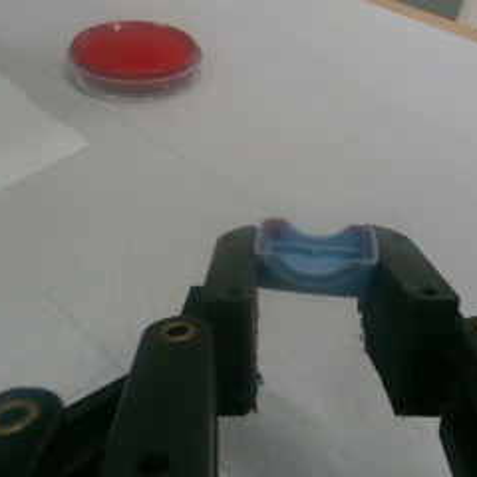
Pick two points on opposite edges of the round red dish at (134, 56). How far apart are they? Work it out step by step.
Physical size ≈ 7.4 cm
Opposite edges: (70, 57), (199, 57)
Size in the image = 199 - 70 = 129 px
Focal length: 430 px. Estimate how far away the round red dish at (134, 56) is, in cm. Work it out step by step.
Depth = focal length * physical size / size in the image = 430 * 7.4 / 129 = 24.7 cm
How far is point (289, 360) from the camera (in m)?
0.15
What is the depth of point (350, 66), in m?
0.31
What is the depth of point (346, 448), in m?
0.13
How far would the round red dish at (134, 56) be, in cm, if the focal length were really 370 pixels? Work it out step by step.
Depth = focal length * physical size / size in the image = 370 * 7.4 / 129 = 21.2 cm
